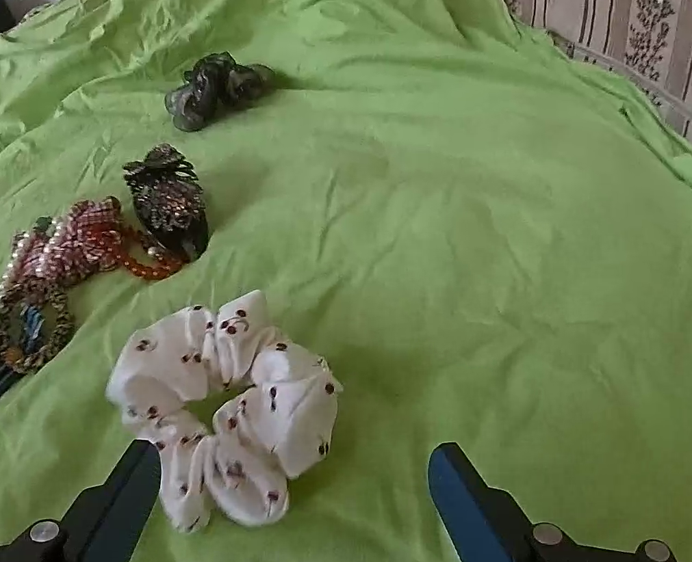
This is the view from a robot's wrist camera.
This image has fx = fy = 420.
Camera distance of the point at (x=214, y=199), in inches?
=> 10.8 inches.
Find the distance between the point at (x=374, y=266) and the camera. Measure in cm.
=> 21.3 centimeters.
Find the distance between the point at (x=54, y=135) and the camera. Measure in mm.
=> 382 millimeters.
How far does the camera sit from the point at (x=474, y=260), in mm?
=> 212 millimeters.
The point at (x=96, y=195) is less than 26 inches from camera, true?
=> Yes.
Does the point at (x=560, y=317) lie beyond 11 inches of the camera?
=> No.
